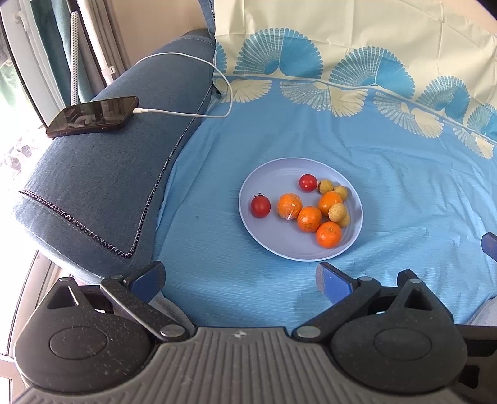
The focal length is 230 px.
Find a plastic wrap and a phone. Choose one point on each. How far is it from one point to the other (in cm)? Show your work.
Plastic wrap: at (289, 204), depth ≈ 32.8 cm
Phone: at (93, 116), depth ≈ 27.4 cm
Difference across the image ≈ 32.0 cm
Depth difference = 32.8 - 27.4 = 5.4 cm
Total distance = sqrt(difference across the image^2 + depth difference^2) = sqrt(32.0^2 + 5.4^2) = 32.5 cm
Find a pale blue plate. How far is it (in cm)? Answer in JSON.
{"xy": [280, 242], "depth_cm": 32.2}
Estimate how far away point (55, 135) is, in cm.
25.9
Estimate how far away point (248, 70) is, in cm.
58.9
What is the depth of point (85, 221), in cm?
22.1
